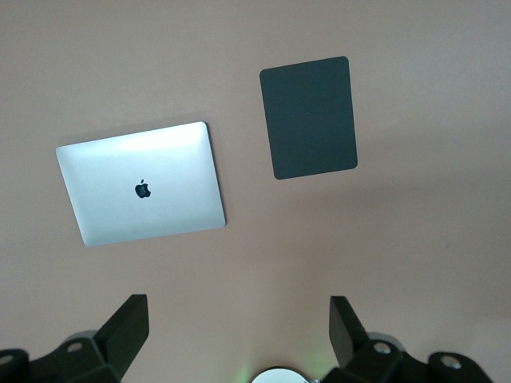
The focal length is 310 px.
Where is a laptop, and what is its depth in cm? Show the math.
Pixel: (142, 185)
Endpoints: (70, 199), (216, 173)
Apparent size = sqrt((216 - 70)**2 + (199 - 173)**2) = 148 px
Real size ~ 30.7 cm
Distance = focal length * real size / apparent size = 310 * 30.7 / 148 = 64.3 cm
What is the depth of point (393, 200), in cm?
62.3
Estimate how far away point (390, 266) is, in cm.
65.6
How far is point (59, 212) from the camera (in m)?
0.642
